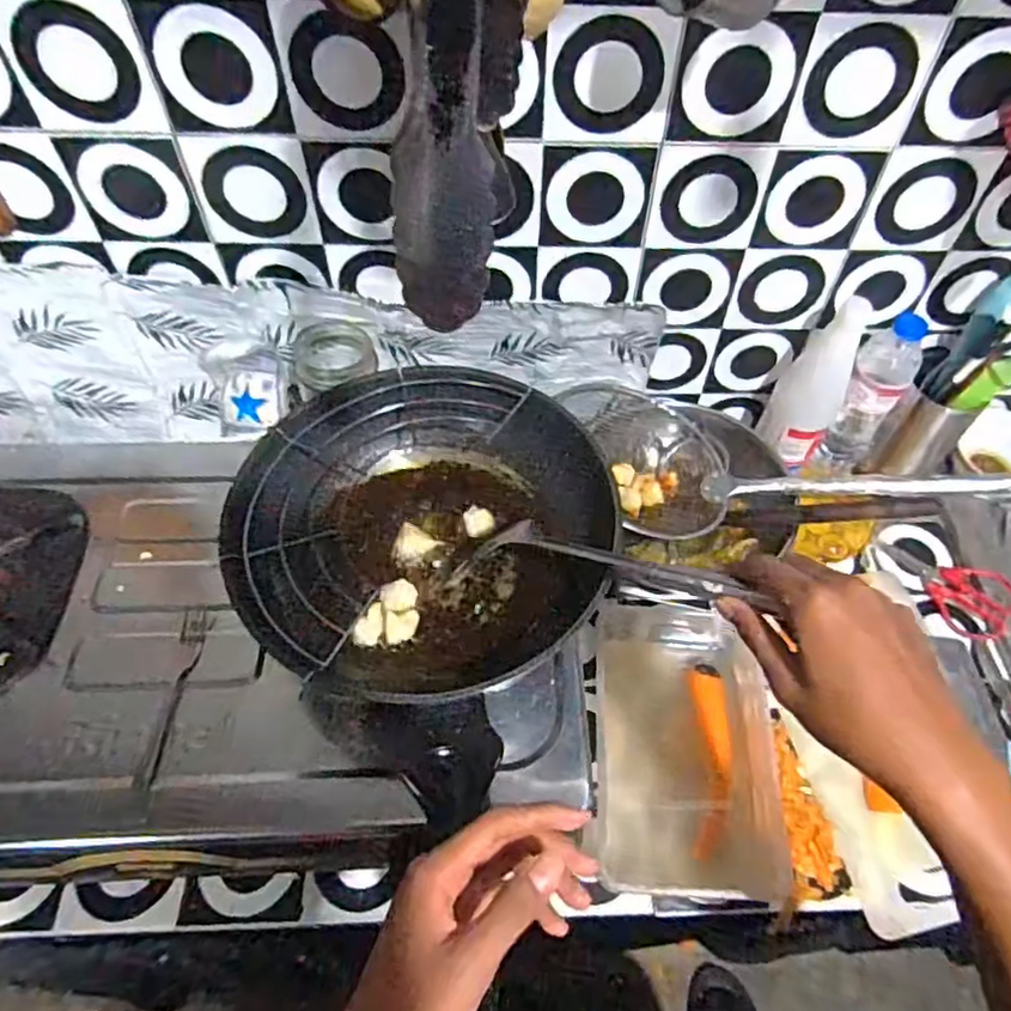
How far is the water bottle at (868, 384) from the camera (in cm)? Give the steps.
Opposite edges: (908, 310), (843, 473)
Real size ≈ 20.1 cm
Size in pixels = sqrt((908 - 843)^2 + (473 - 310)^2) = 175 px
Focal length ≈ 720 px
Depth = focal length * real size / size in pixels = 720 * 20.1 / 175 = 82.7 cm
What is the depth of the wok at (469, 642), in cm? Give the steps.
Opposite edges: (224, 505), (512, 766)
Real size ≈ 33.5 cm
Size in pixels = sqrt((512 - 224)^2 + (766 - 505)^2) = 389 px
Depth = focal length * real size / size in pixels = 720 * 33.5 / 389 = 62.0 cm
